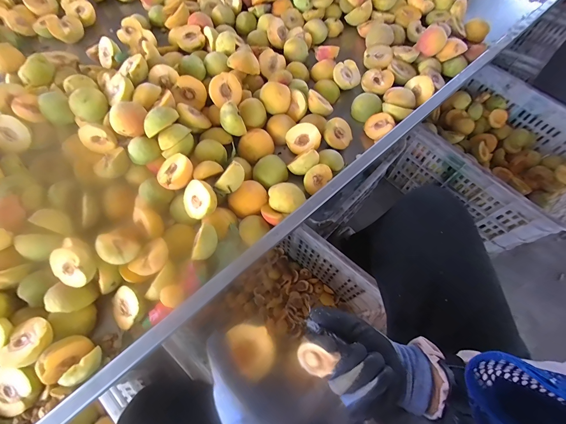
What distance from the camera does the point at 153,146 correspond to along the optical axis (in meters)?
0.494

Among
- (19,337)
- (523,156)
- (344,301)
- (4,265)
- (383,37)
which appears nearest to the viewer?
(19,337)

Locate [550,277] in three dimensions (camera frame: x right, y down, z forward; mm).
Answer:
(859, 210, 898)

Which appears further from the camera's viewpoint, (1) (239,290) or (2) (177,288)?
(1) (239,290)

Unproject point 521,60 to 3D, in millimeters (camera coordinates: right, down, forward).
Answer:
(880, -561, 1033)

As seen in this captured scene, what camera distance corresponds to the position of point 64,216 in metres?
0.455

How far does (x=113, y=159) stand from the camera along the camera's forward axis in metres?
0.477

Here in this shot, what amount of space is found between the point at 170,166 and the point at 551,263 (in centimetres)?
118.6

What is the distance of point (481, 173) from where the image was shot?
0.720 meters

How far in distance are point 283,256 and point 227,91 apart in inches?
20.17

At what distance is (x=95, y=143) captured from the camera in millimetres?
502

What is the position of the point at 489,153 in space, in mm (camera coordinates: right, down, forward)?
(667, -190, 904)

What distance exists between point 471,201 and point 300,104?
1.974ft

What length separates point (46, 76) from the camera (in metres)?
0.577

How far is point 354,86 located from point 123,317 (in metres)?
0.627

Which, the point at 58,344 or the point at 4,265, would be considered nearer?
the point at 58,344

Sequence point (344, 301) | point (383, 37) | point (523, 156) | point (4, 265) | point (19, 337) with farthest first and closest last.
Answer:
point (523, 156), point (344, 301), point (383, 37), point (4, 265), point (19, 337)

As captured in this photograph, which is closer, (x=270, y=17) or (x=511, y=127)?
(x=270, y=17)

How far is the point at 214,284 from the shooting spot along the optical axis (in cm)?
42.2

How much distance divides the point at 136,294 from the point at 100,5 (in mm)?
896

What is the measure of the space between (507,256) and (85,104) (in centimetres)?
120.8

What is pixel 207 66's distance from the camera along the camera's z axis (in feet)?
1.983

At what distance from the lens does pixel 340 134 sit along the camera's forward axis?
1.798 ft
